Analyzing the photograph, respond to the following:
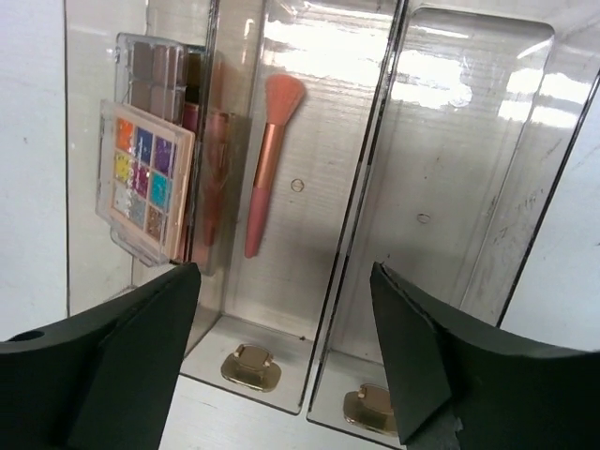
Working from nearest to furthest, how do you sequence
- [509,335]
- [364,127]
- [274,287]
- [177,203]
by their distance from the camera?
[509,335] → [177,203] → [364,127] → [274,287]

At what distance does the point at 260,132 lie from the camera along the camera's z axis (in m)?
0.229

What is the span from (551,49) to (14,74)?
0.340m

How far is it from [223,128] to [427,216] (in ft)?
0.422

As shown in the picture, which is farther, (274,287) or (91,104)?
(274,287)

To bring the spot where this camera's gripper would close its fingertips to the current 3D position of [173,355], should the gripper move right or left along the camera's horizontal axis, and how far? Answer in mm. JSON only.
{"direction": "left", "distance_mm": 36}

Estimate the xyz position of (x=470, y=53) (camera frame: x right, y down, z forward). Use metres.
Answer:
(0.090, -0.093, 0.192)

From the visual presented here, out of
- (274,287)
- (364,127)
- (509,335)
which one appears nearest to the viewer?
(509,335)

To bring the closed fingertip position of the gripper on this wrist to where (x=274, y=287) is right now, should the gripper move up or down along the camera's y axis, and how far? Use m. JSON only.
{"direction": "down", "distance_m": 0.023}

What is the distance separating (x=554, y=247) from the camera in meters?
0.209

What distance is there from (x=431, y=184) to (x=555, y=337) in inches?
4.84

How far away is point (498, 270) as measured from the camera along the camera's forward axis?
18.6 centimetres

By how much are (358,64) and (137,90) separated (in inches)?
4.93

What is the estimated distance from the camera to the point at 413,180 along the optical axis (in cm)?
21.6

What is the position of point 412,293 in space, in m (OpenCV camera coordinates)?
(0.034, 0.019, 0.109)

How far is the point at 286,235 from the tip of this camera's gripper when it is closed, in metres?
0.096

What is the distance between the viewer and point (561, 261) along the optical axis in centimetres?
21.0

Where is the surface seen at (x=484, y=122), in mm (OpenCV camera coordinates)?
(101, -59, 199)

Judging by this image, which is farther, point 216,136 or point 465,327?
point 216,136

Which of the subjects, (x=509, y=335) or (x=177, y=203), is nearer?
(x=509, y=335)

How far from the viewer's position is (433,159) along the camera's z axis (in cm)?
21.1

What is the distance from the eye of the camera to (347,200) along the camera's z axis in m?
0.228

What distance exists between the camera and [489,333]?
0.264ft

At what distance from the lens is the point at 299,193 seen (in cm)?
23.4

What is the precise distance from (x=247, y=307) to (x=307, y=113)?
141 millimetres

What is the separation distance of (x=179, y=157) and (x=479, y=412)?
0.163m

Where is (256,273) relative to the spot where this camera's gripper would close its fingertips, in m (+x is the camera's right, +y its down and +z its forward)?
(-0.024, 0.013, 0.109)
